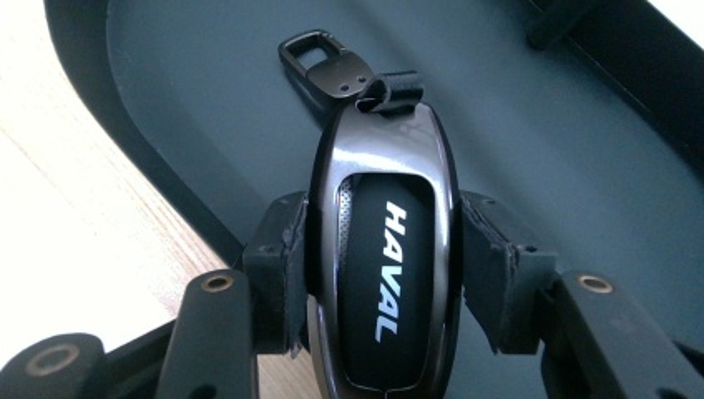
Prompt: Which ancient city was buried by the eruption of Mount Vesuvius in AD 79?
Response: Pompeii

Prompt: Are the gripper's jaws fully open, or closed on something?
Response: Closed on something

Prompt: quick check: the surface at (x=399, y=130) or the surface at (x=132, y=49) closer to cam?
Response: When the surface at (x=399, y=130) and the surface at (x=132, y=49) are compared by distance to the camera, the closer is the surface at (x=399, y=130).

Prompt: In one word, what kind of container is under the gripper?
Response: Tray

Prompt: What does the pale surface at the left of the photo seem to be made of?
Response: Light wood

